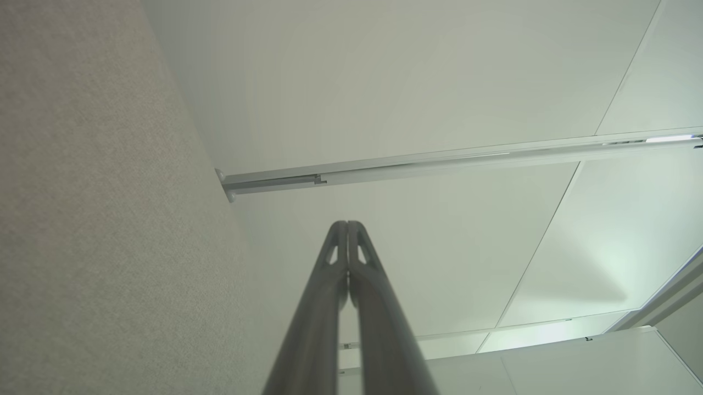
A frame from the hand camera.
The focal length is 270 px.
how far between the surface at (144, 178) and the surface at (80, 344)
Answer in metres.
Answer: about 0.126 metres
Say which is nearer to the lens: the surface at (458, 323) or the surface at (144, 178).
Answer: the surface at (144, 178)
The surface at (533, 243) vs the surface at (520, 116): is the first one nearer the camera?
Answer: no
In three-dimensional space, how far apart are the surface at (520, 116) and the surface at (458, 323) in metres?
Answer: about 0.979 metres
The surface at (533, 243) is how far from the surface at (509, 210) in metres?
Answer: about 0.213 metres
